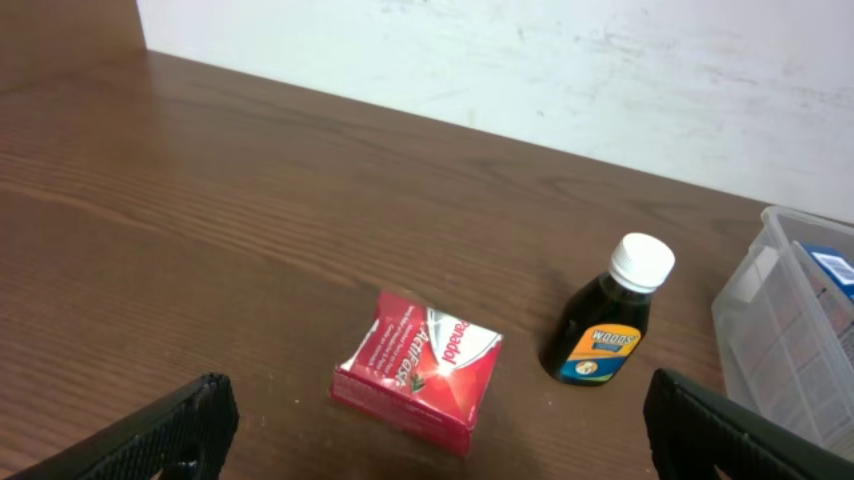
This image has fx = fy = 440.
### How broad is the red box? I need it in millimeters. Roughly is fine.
75 mm.

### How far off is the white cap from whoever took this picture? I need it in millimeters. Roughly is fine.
233 mm.

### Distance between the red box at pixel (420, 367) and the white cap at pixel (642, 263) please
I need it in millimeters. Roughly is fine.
135 mm.

